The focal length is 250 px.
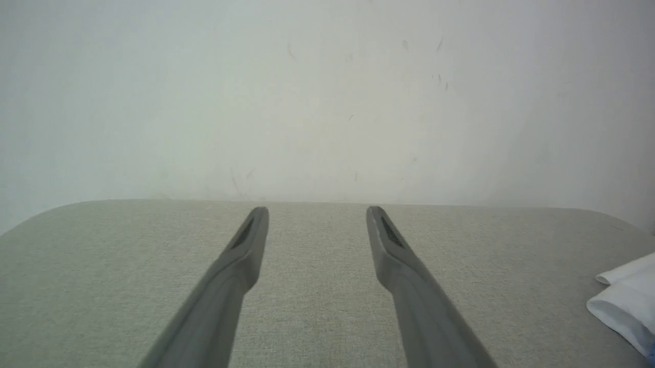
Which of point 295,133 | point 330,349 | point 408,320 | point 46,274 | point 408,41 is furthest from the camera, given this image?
point 295,133

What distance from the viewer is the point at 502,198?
62.8cm

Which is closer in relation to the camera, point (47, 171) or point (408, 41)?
point (408, 41)

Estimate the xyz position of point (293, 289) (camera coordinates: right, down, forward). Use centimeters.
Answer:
(-3.1, 10.9, 24.5)

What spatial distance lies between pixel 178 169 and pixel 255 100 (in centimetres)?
23.2

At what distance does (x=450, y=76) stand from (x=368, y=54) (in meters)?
0.17

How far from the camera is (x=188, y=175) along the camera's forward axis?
0.55 meters

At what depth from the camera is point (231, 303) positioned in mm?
65

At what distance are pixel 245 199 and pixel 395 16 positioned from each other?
472 mm

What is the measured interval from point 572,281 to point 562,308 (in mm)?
55

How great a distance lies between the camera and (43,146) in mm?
487

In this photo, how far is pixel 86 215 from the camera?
35.9cm

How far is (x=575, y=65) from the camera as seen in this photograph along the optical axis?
47.9 cm

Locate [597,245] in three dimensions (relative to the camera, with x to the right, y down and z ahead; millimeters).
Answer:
(374, 94, 327)

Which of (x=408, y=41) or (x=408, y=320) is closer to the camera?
(x=408, y=320)

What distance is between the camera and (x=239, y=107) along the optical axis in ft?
1.57

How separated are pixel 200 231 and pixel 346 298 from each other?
0.683 ft

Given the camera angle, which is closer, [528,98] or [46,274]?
[46,274]

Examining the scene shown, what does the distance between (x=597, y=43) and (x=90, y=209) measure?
3.135 ft

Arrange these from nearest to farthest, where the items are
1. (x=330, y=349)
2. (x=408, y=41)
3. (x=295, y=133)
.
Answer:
(x=330, y=349)
(x=408, y=41)
(x=295, y=133)

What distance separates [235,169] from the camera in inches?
21.57

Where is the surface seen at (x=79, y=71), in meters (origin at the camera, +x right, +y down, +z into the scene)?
(-0.434, -0.187, 0.424)

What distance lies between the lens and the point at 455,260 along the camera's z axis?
11.59 inches
